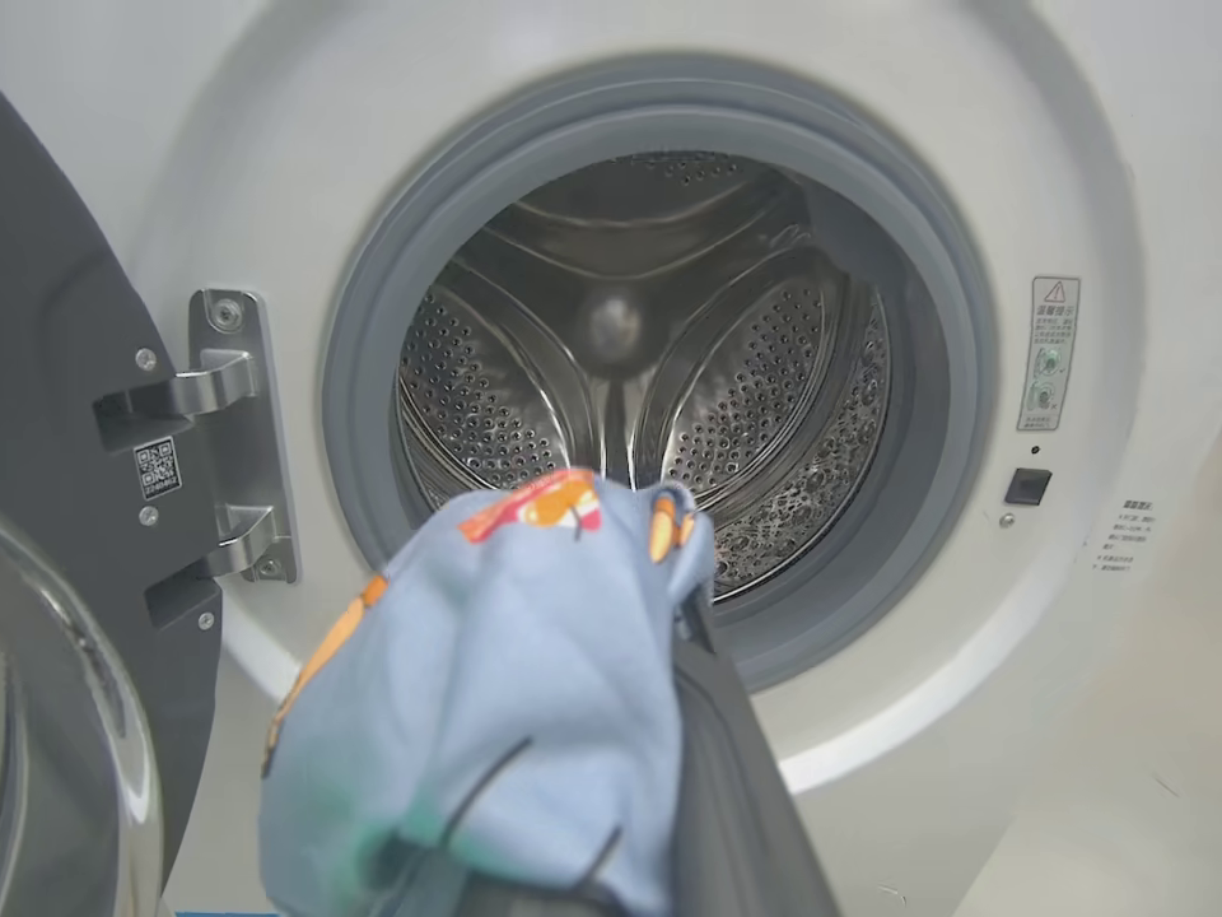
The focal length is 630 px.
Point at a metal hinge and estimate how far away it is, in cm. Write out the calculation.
Location: (217, 392)
Endpoints: (190, 300), (227, 573)
Span in pixels = √((227 - 190)² + (573 - 300)²) = 275 px
Actual span ≈ 10.6 cm
Distance from the camera = focal length × actual span / span in pixels = 630 × 10.6 / 275 = 24.3 cm
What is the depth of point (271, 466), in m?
0.260
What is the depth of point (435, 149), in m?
0.220
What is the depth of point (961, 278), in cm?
27.3
